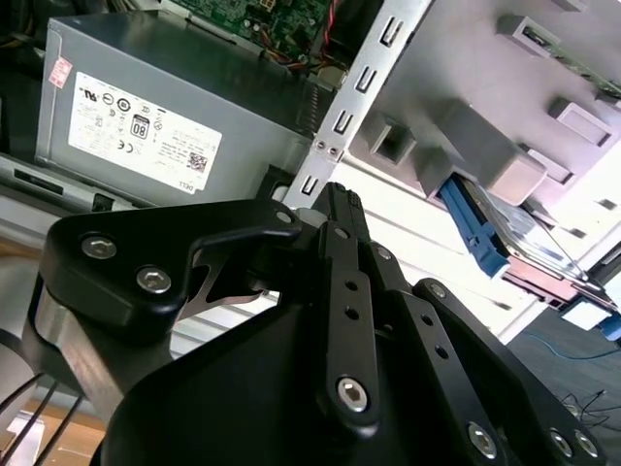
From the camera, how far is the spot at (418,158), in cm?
around 36.8 centimetres
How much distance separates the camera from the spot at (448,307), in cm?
around 11.0 centimetres
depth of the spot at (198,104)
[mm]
around 197 millimetres
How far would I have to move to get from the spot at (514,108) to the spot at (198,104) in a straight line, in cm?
around 28.0 centimetres
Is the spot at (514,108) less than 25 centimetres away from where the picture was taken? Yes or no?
no
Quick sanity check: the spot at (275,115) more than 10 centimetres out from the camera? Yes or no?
yes
